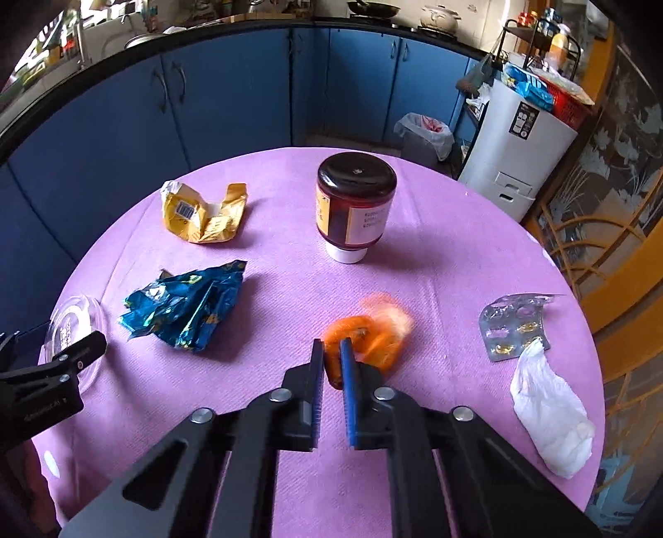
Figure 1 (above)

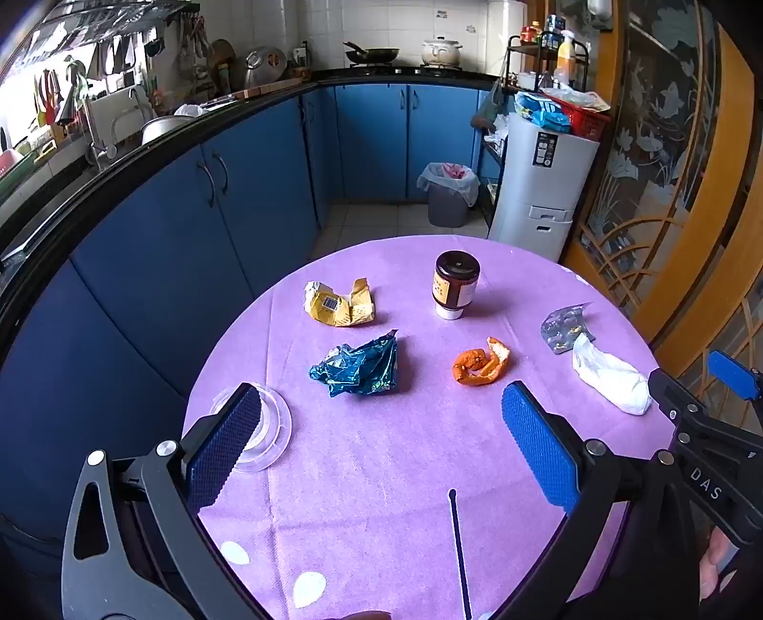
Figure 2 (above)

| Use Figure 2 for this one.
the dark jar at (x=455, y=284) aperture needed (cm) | 4.2 |
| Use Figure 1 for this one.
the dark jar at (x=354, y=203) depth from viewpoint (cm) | 12.1 |
